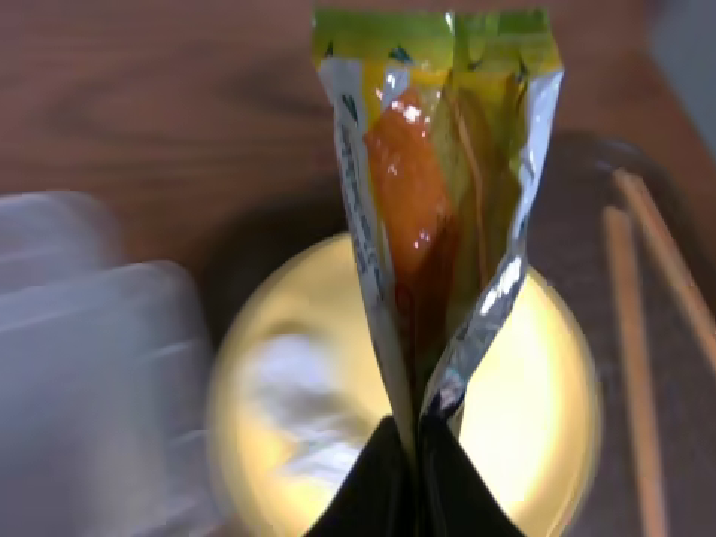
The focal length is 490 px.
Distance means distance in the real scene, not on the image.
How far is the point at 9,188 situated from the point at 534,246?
29.9cm

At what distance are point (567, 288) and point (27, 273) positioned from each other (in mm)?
295

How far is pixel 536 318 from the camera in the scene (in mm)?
258

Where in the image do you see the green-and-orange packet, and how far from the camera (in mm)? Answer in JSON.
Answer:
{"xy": [440, 194], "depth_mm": 96}

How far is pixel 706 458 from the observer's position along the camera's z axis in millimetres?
251

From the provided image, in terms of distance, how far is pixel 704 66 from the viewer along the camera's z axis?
0.31 m

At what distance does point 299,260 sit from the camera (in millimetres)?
256

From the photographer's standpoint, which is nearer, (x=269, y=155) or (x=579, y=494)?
(x=579, y=494)

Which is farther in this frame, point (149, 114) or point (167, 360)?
point (149, 114)

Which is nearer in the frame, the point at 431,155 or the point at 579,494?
the point at 431,155

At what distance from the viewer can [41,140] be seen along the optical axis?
0.29m

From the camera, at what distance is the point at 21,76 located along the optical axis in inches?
12.05

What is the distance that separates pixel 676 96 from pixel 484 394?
0.27 metres

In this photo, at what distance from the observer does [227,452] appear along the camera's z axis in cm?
22.5

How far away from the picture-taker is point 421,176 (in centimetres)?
9.5

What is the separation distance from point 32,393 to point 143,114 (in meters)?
0.16

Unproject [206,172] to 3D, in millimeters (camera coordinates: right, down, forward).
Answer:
(-88, -56, 293)

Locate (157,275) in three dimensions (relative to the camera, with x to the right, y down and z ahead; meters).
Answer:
(-0.105, 0.004, 0.266)
